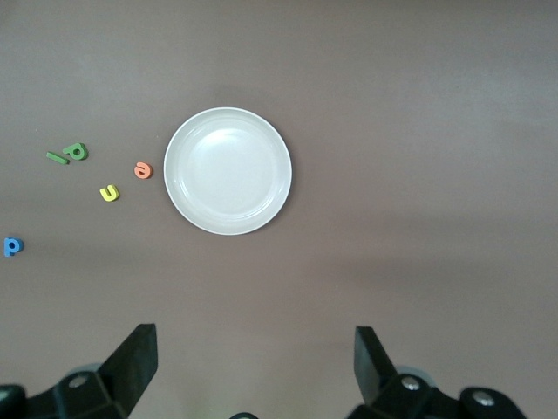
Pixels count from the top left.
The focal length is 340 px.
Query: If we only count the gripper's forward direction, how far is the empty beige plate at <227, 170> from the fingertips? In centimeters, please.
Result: Roughly 39.4 centimeters.
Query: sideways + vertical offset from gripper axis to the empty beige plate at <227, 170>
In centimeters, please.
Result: Left: 7.1 centimeters, up: 8.0 centimeters.
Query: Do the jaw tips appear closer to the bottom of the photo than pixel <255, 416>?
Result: No.
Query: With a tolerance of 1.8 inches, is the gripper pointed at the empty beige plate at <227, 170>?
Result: No.
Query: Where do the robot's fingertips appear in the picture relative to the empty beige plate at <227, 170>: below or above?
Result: Below.
